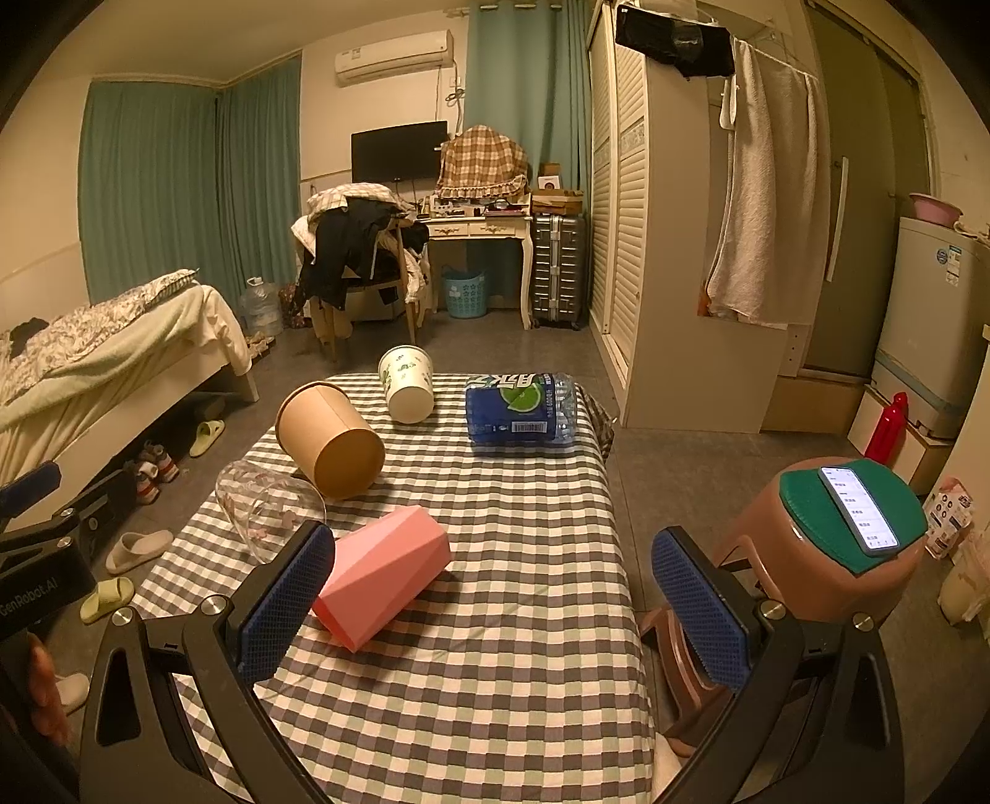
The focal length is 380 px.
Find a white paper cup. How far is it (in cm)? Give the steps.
Position in the image: (403, 370)
Edge pixels: (382, 385), (431, 383)
Size in pixels = sqrt((431 - 382)^2 + (385 - 383)^2) = 49 px
Real size ≈ 5.9 cm
Depth = focal length * real size / size in pixels = 380 * 5.9 / 49 = 45.8 cm
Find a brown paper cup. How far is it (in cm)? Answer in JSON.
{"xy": [335, 448], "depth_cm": 29.9}
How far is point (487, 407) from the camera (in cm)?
37.9
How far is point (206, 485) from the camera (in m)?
1.07
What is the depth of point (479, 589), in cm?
24.7
